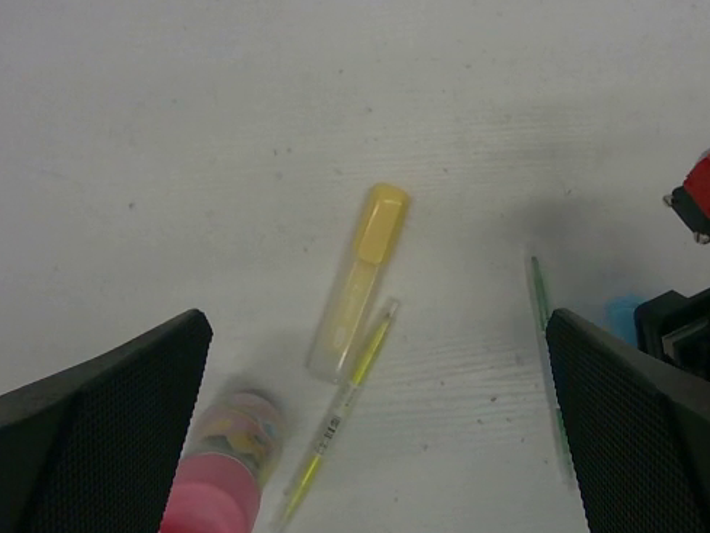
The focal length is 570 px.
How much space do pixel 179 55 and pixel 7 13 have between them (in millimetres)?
94

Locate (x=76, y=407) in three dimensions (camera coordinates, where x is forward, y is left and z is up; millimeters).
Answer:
(96, 45, -23)

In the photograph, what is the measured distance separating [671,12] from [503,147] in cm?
13.7

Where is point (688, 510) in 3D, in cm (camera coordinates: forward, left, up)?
(7.4, -4.6, -3.3)

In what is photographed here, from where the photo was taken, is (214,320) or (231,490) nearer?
(231,490)

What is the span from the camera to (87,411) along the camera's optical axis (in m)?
0.099

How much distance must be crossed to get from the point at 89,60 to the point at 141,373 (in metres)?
0.270

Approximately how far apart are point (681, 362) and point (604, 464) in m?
0.141

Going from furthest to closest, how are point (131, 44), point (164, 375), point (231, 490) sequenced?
point (131, 44) → point (231, 490) → point (164, 375)

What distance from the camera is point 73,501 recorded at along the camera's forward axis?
95mm

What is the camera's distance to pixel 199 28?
0.325 metres

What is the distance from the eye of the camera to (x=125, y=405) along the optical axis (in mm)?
111

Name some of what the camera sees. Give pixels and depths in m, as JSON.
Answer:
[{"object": "yellow-green pen", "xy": [336, 413], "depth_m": 0.331}, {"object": "yellow marker", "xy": [359, 279], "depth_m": 0.326}, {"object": "stubby pink cylinder", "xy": [212, 510], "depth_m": 0.215}]

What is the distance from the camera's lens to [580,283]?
336mm

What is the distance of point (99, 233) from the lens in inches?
13.03

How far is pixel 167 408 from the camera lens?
13.0cm

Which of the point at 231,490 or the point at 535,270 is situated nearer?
the point at 231,490

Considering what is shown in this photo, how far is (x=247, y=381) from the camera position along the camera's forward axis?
0.337 metres
